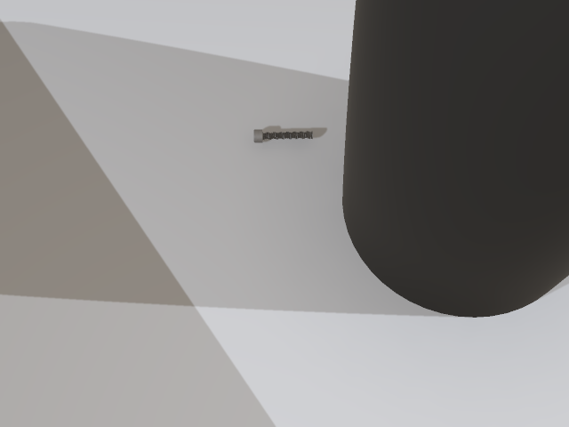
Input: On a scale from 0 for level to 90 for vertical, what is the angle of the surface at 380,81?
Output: 88°
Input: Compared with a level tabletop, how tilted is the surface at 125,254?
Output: 0°
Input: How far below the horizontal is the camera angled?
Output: 64°
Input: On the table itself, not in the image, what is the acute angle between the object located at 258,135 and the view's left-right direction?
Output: 2°
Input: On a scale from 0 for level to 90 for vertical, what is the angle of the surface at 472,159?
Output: 88°
